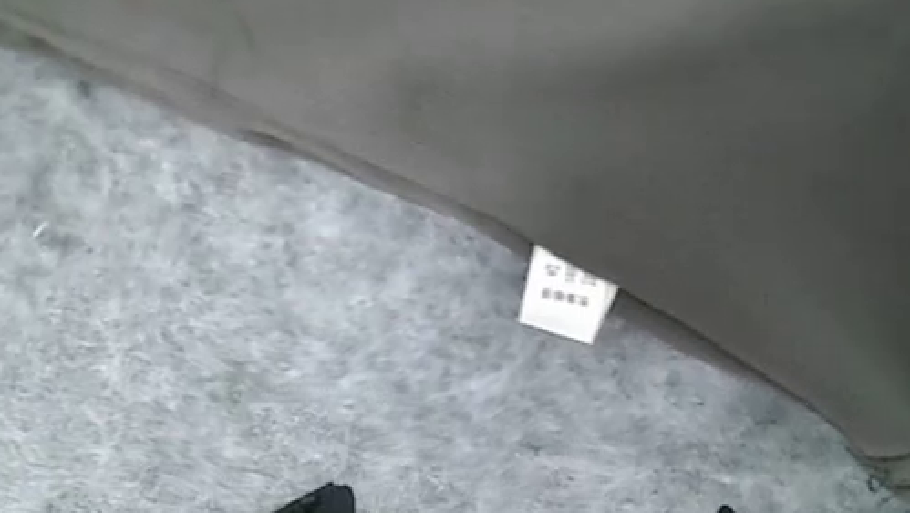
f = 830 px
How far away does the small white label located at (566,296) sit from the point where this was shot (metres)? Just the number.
0.152
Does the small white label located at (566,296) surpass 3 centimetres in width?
No
